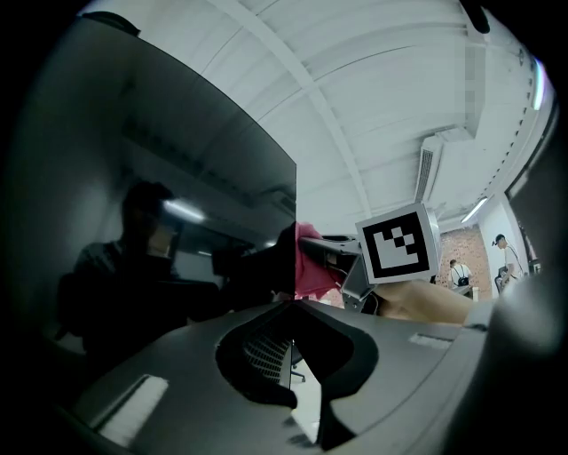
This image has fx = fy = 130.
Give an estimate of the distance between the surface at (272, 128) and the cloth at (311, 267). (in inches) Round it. Approx. 58 inches.
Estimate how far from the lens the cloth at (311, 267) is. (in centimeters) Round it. Approx. 20 centimeters.
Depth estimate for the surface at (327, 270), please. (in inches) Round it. Approx. 7 inches.
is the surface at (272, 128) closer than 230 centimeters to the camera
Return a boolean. True
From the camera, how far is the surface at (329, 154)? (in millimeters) Approx. 1417 millimeters.
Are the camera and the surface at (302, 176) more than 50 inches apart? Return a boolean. True
